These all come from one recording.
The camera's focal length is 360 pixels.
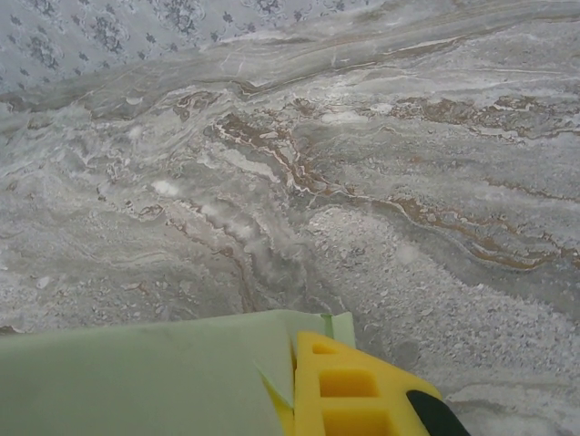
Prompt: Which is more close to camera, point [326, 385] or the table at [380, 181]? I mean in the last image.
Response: point [326, 385]

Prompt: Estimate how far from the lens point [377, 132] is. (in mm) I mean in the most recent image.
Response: approximately 266 mm

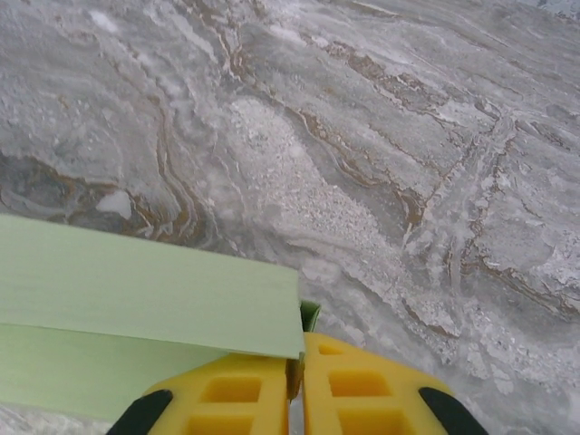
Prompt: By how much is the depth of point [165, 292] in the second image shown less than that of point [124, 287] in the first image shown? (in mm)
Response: 156 mm

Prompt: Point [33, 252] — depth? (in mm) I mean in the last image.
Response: approximately 90 mm

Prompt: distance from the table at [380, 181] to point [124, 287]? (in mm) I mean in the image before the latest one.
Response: approximately 188 mm

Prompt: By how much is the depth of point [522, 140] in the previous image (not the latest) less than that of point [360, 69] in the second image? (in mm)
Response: 96 mm

